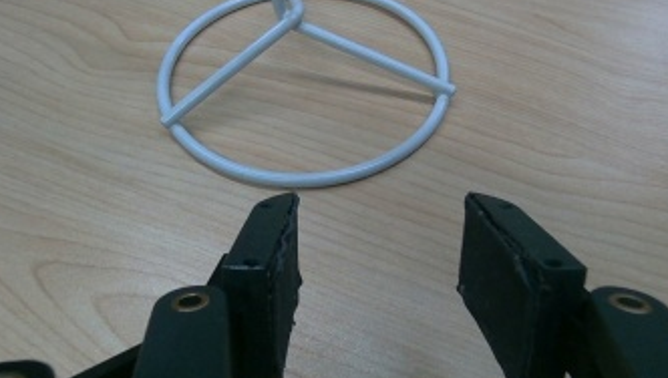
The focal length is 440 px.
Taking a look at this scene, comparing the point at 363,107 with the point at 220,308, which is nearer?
the point at 220,308

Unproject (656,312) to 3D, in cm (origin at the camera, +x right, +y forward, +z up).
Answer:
(4.8, 6.3, -1.8)

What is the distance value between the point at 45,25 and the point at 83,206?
0.127m

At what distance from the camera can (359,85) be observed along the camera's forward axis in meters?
0.204

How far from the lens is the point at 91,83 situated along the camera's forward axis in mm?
207

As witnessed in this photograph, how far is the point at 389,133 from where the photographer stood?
18.7 centimetres

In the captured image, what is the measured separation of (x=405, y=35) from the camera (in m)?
0.225

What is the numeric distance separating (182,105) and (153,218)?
49 millimetres

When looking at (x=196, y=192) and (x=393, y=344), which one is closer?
(x=393, y=344)

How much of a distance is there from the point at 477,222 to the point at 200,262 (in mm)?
101

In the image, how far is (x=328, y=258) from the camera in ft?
0.506

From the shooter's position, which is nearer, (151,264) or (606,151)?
(151,264)

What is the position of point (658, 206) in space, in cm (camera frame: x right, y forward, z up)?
(12.6, 16.5, -0.7)

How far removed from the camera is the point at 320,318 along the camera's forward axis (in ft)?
0.465

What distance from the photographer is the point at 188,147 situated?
18.0 centimetres

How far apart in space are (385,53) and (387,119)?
4.5 cm

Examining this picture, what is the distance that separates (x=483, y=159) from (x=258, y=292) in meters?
0.134

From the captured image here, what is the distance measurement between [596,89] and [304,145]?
0.139 metres

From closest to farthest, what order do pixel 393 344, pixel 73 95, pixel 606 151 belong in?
1. pixel 393 344
2. pixel 606 151
3. pixel 73 95

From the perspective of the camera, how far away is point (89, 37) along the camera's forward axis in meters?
0.228

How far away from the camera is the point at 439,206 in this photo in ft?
0.546

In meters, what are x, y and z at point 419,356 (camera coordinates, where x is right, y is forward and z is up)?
(0.027, 0.134, -0.052)

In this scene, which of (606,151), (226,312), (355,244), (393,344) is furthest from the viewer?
(606,151)
